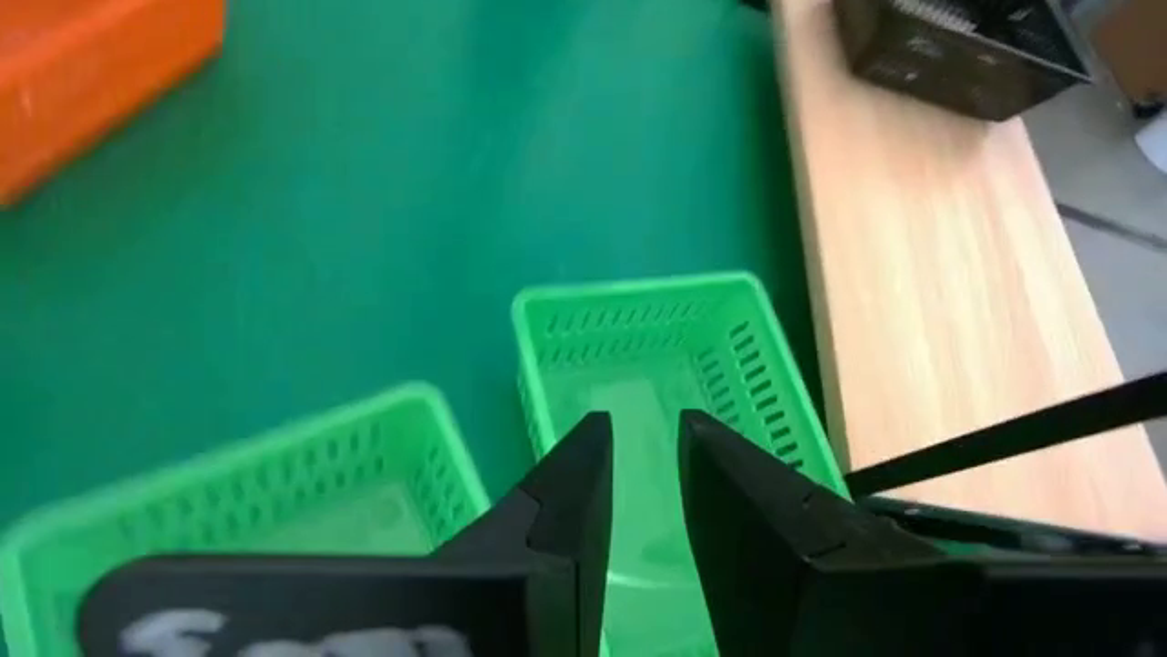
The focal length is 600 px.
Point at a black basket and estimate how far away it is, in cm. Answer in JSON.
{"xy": [981, 55], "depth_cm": 35.0}
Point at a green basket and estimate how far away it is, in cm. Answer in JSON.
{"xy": [642, 349], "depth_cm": 27.9}
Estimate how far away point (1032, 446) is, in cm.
16.9
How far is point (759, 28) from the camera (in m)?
0.453
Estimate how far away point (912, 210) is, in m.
0.336
